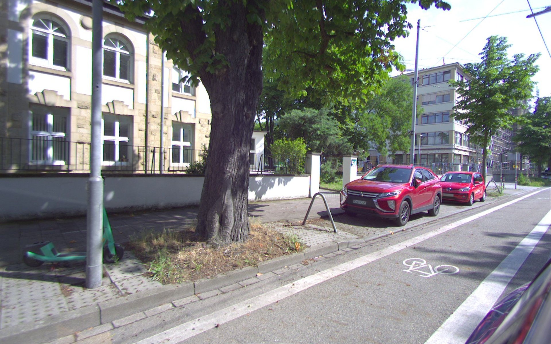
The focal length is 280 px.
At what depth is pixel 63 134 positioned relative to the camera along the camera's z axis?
11.7m

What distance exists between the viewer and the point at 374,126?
27535mm

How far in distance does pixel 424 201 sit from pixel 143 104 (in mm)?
12454

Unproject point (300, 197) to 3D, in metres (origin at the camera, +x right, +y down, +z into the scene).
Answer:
(1.21, 1.15, 12.05)

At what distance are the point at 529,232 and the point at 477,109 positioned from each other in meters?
14.0

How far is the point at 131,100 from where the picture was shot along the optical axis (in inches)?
521

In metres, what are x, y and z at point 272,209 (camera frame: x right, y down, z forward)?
(0.02, 1.23, 9.01)

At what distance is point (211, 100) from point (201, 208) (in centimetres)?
177

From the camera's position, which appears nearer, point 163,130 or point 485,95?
point 163,130

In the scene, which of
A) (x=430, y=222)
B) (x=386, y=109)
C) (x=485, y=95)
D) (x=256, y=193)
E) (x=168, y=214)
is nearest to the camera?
(x=168, y=214)

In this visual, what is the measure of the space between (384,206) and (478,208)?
6.95 m

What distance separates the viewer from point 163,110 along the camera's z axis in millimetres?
14147

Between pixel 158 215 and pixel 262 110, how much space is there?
23.1 m

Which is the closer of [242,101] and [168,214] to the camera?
[242,101]

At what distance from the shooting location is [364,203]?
305 inches

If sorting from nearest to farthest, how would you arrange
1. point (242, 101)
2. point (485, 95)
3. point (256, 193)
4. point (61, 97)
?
point (242, 101) < point (256, 193) < point (61, 97) < point (485, 95)

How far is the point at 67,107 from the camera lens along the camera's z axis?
38.1 ft

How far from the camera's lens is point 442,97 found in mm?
58294

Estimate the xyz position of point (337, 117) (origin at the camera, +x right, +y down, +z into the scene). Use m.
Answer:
(6.13, -4.61, 26.67)

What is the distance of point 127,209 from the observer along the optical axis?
24.7 feet

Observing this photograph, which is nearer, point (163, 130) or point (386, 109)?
point (163, 130)

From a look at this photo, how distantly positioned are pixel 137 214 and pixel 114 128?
10.4m

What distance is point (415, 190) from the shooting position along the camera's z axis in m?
8.14
